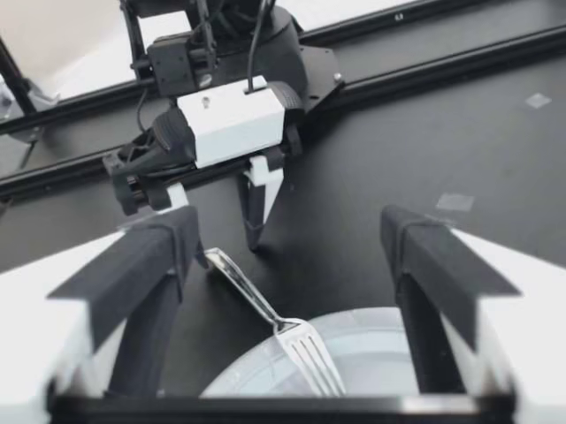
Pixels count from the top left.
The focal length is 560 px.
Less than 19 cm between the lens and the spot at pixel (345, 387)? no
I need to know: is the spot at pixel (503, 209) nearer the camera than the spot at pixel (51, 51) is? yes
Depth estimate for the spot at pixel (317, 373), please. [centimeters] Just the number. 36.6
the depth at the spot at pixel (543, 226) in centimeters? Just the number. 43.1
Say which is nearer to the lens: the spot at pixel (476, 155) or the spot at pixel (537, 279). spot at pixel (537, 279)
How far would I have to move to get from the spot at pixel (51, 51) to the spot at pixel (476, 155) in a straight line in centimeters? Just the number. 60.5
